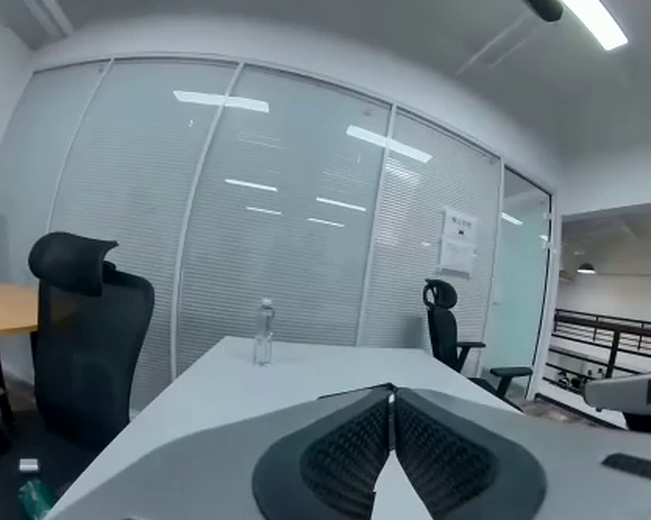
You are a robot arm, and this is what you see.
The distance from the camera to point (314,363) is 0.87 meters.
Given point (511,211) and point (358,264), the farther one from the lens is point (511,211).
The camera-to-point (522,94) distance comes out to 1.76 meters.
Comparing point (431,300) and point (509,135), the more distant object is point (509,135).
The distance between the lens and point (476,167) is 1.61 meters.
